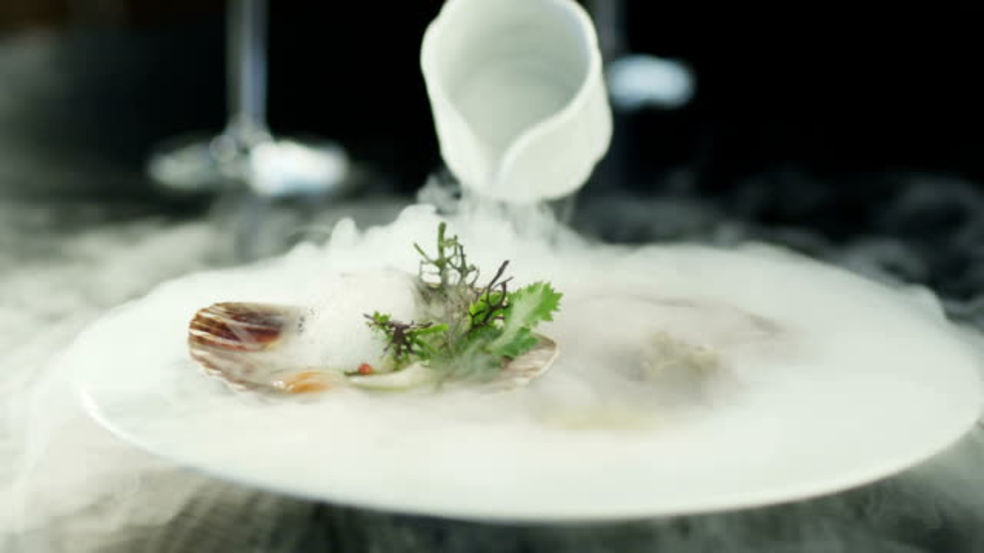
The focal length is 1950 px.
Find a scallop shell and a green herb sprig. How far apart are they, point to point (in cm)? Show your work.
Scallop shell: at (271, 327), depth ≈ 65.3 cm
Green herb sprig: at (466, 317), depth ≈ 63.8 cm
Offset in the image plane ≈ 6.6 cm
Depth offset = 65.3 - 63.8 = 1.5 cm
Straight-line distance = sqrt(offset in the image plane^2 + depth offset^2) = sqrt(6.6^2 + 1.5^2) = 6.8 cm
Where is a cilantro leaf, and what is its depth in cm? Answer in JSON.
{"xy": [525, 318], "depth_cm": 62.6}
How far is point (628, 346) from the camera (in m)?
0.640
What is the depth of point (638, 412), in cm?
58.9
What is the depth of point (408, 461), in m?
0.550
